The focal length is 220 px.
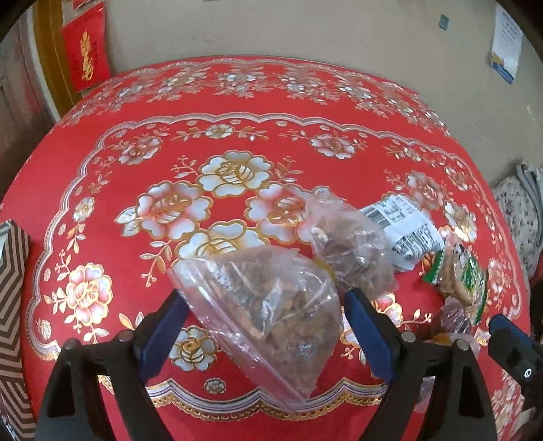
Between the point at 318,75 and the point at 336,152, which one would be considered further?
the point at 318,75

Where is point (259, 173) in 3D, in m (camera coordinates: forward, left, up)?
(0.177, 0.010, 0.039)

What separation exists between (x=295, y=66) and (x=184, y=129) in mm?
311

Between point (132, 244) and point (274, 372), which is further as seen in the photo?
point (132, 244)

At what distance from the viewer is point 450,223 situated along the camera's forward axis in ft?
0.57

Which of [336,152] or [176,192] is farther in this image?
[336,152]

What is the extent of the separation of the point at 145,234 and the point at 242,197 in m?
0.08

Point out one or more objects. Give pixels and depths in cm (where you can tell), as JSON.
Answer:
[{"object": "table", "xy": [234, 102], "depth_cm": 24.7}, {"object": "white printed packet", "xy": [403, 228], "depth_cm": 13.3}, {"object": "striped box", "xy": [12, 288]}, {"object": "green-labelled pastry pack", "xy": [459, 278]}]

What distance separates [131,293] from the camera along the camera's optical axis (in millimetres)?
112

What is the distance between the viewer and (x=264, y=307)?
9.1 cm

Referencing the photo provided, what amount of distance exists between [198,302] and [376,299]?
0.11 m

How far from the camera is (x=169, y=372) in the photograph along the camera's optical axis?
0.297 feet

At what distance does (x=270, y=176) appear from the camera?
0.18 metres

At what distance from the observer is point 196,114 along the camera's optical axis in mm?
226

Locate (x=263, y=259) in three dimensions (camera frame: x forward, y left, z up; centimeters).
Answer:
(10.2, 0.4, -1.9)

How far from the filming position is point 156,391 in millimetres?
82

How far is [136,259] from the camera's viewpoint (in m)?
0.12

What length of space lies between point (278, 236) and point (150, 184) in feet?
0.38
